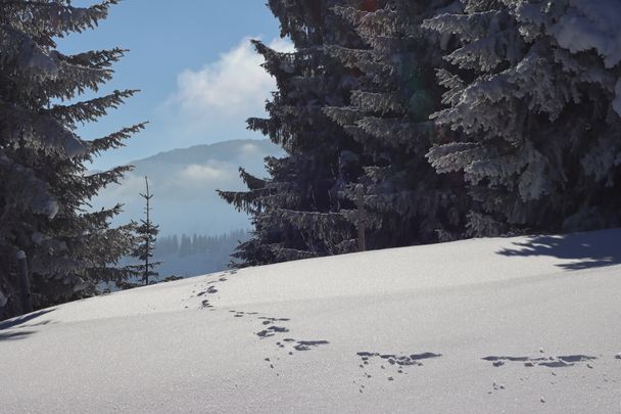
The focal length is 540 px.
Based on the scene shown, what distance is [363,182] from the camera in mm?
15273

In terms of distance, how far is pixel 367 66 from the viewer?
1384 cm

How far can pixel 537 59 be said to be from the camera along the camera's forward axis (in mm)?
8695

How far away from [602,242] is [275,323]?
5191 millimetres

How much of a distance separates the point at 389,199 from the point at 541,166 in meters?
4.05

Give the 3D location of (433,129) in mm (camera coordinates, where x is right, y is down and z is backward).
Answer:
(2818, -1777, -12414)

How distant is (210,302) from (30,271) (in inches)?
291

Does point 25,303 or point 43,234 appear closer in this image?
point 25,303

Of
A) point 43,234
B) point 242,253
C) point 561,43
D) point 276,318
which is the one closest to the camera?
point 276,318

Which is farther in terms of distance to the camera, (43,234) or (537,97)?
(43,234)

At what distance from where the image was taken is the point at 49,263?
468 inches

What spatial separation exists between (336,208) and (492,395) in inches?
561

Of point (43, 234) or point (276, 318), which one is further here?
point (43, 234)

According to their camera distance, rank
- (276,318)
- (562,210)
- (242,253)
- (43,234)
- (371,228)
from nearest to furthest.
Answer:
1. (276,318)
2. (562,210)
3. (43,234)
4. (371,228)
5. (242,253)

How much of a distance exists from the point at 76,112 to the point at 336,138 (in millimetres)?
7986

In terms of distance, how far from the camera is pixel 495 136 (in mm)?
10414

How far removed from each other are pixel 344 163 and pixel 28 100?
8633 millimetres

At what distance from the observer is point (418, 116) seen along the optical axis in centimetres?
1312

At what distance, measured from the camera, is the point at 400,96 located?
524 inches

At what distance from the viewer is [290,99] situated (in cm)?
1883

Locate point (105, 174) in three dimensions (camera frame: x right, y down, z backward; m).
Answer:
(-5.30, -0.85, -14.05)

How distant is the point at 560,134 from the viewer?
9680 millimetres

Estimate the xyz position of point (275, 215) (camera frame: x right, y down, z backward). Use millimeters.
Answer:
(-1081, 251, -16641)
